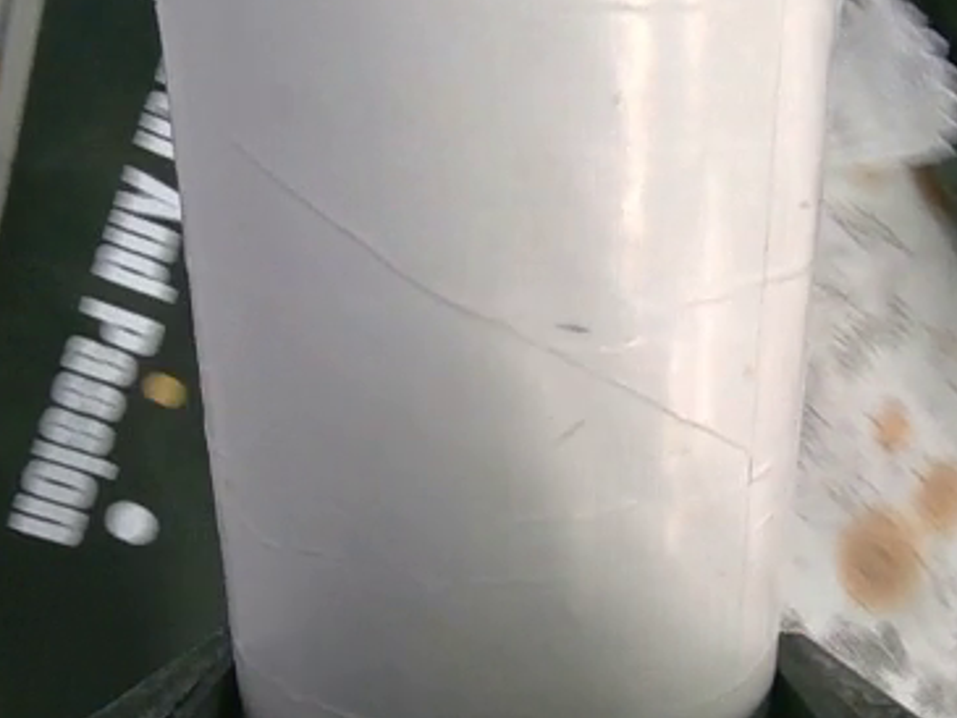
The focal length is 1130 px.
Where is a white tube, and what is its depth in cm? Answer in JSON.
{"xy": [496, 64], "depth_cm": 7.9}
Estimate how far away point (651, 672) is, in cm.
10.2
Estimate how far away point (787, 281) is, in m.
0.098
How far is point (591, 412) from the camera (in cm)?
9.0
